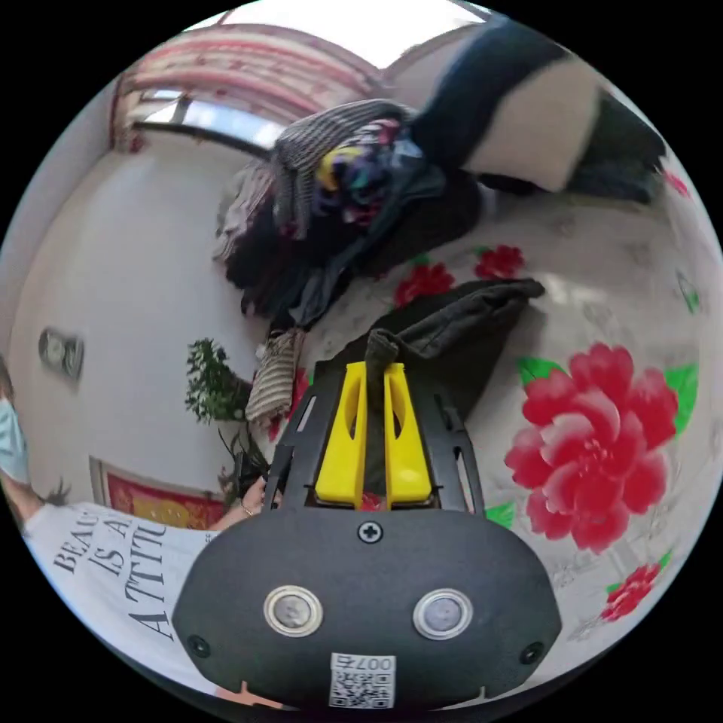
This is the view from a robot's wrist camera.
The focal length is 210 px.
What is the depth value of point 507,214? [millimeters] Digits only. 336
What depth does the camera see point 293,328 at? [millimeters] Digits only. 1112
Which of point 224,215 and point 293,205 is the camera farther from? point 224,215
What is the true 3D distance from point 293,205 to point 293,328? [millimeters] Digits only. 699
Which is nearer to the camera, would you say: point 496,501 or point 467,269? point 496,501
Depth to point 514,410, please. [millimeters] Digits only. 259
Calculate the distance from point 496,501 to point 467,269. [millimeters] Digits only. 446
